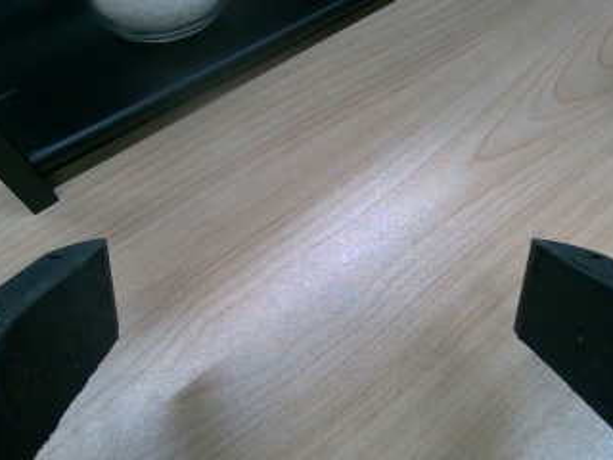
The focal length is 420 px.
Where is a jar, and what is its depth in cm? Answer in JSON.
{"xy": [150, 22], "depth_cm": 17.7}
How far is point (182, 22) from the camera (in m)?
0.181
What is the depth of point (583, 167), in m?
0.136
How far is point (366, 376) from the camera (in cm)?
10.6
